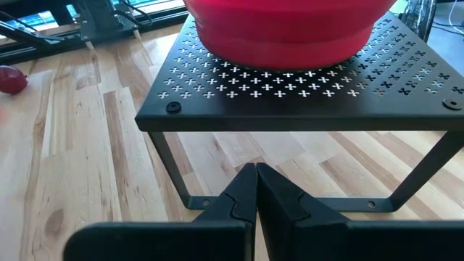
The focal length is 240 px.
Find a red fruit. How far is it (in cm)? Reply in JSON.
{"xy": [13, 82], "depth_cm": 40.5}
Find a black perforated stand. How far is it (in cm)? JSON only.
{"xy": [392, 90], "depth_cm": 15.1}
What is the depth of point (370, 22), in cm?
13.9
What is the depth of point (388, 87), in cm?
15.5
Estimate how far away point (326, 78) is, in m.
0.165
